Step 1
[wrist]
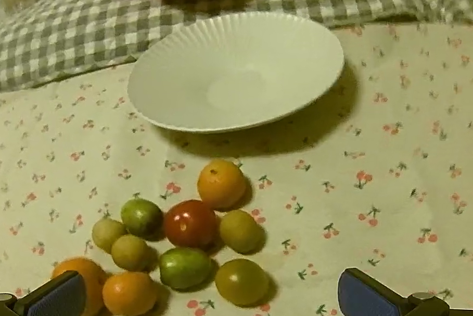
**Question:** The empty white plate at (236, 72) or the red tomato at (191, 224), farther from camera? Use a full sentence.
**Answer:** In terms of distance to the camera, between the empty white plate at (236, 72) and the red tomato at (191, 224) the larger belongs to the empty white plate.

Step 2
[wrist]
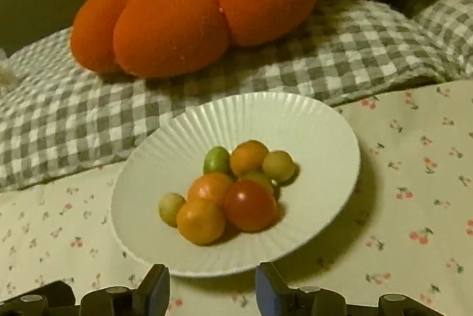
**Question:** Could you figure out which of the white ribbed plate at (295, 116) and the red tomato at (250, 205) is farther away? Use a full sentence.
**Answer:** As for the white ribbed plate at (295, 116) and the red tomato at (250, 205), the farther away is the white ribbed plate.

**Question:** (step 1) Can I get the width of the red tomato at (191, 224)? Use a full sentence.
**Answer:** Edge to edge, the red tomato at (191, 224) spans 3.8 cm.

